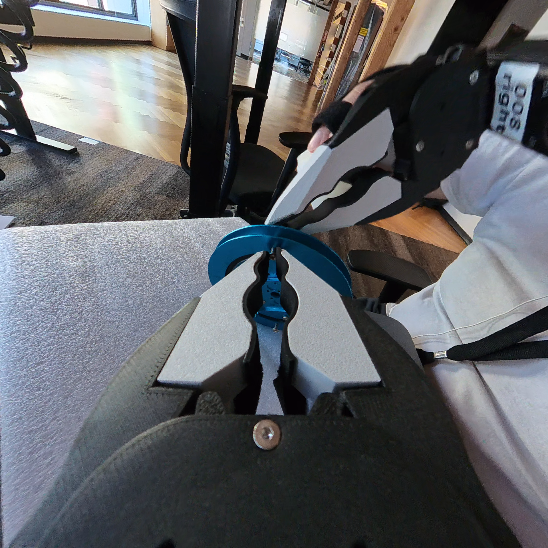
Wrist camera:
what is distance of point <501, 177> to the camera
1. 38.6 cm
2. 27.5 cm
2.
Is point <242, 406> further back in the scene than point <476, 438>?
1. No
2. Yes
1.
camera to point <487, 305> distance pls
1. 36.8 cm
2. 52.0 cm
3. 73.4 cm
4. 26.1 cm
4.
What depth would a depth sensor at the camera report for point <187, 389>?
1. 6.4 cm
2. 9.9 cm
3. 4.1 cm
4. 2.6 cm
1.
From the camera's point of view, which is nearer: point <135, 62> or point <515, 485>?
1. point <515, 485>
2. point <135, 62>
1.
